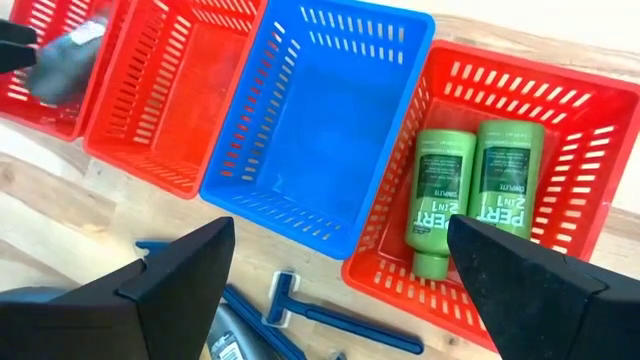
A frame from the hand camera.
In the real world, how wide is the green bottle located at (445, 146)? Answer: I'd estimate 34 mm.
how long the green bottle located at (445, 146) is? Answer: It's 96 mm long.
